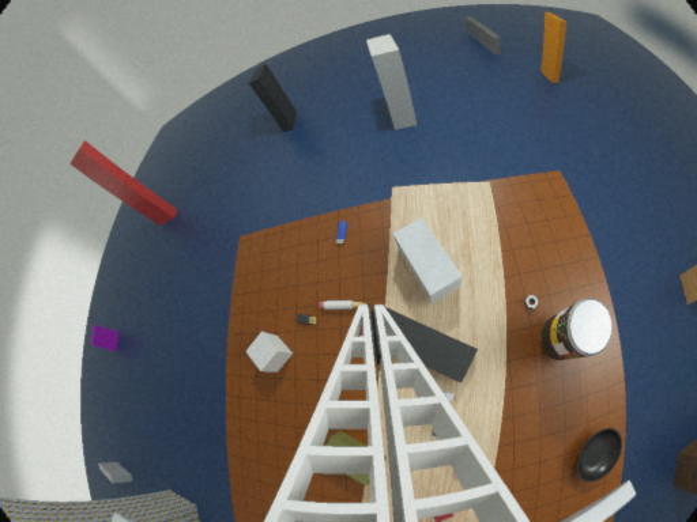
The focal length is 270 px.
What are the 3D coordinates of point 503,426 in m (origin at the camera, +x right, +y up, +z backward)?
(0.233, -0.250, -0.299)

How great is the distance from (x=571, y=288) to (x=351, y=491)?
50.1 centimetres

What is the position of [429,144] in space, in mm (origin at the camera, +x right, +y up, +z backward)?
(510, 733, -1509)

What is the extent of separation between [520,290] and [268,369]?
45.1 centimetres

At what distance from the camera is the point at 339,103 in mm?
2007

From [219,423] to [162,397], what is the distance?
67.1cm

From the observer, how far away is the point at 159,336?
170.2 cm

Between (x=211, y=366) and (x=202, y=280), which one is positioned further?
(x=202, y=280)

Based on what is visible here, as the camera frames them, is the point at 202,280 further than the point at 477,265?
Yes

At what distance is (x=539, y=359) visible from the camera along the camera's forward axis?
0.32 m

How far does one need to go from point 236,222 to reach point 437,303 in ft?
5.77

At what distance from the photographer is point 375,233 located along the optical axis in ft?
1.65

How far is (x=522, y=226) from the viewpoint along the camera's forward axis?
1.329 feet

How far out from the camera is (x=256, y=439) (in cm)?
41.4

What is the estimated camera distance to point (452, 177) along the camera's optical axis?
136.4cm

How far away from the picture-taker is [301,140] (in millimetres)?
1952

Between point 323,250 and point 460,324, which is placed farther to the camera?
point 323,250
